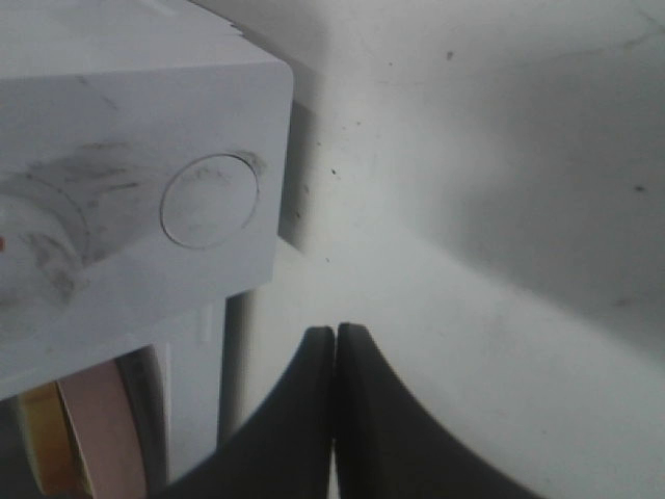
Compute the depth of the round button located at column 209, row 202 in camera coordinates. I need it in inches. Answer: That's 6.7 in.
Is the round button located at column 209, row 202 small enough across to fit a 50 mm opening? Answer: Yes
